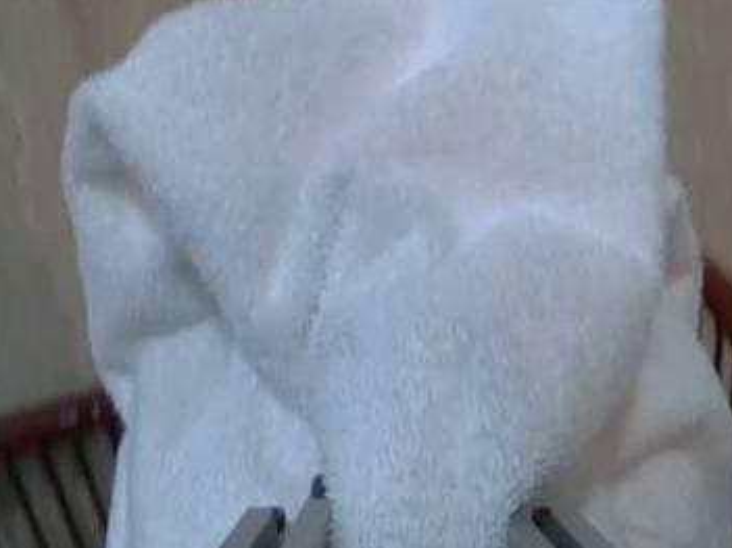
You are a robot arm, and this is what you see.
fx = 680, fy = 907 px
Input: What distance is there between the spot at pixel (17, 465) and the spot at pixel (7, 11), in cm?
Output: 16.6 centimeters
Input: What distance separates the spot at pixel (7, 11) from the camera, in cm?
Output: 26.6 centimeters
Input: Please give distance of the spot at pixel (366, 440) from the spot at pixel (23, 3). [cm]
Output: 20.6 centimeters
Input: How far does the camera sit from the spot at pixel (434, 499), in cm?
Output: 16.1 centimeters
